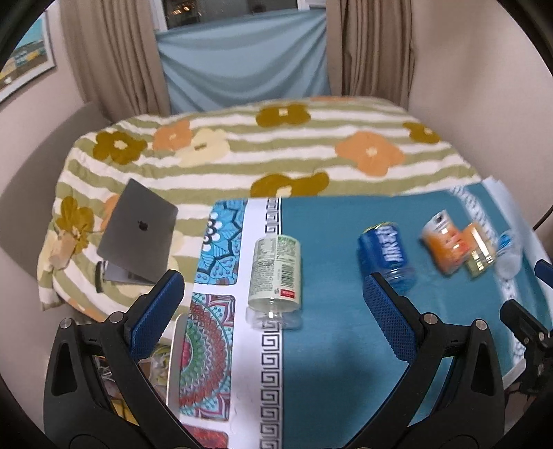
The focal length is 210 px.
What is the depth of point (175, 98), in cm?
122.0
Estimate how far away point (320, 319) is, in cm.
24.2
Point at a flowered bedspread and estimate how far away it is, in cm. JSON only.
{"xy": [311, 145], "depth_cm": 79.3}
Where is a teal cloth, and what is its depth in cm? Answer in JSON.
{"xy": [346, 345], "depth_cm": 21.3}
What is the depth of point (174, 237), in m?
0.592
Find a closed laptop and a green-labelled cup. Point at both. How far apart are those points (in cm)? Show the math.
Closed laptop: at (138, 228), depth ≈ 50.9 cm
Green-labelled cup: at (277, 266), depth ≈ 23.2 cm
Difference across the image ≈ 38.3 cm
Depth difference = 50.9 − 23.2 = 27.7 cm
Total distance = √(difference across the image² + depth difference²) = √(38.3² + 27.7²) = 47.3 cm
